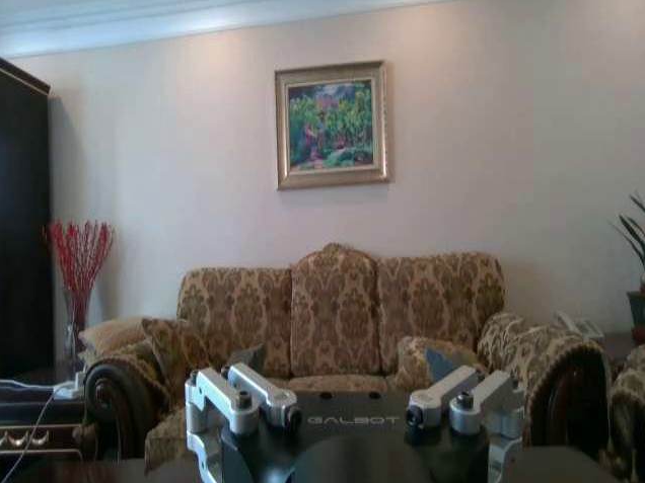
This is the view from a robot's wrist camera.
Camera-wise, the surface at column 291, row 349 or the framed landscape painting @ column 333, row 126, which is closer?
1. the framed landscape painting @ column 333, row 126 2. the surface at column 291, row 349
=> 2
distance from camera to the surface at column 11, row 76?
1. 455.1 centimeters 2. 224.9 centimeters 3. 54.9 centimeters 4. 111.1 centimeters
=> 2
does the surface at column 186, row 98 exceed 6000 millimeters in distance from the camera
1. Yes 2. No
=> 2
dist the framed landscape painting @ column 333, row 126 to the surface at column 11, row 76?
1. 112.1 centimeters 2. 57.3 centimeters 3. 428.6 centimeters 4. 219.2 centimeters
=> 4
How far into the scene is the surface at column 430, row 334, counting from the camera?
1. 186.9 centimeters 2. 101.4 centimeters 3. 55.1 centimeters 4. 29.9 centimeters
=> 1
